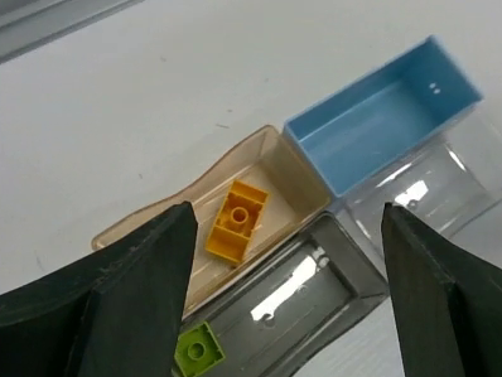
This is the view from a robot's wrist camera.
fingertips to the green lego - 26.8 cm
